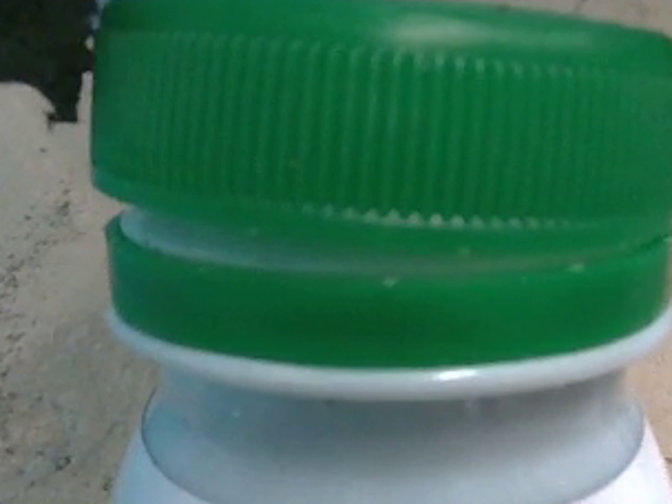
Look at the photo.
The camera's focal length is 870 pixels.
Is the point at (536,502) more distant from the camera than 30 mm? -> yes
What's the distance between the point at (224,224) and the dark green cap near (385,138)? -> approx. 10 mm
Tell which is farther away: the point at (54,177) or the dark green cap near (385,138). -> the point at (54,177)
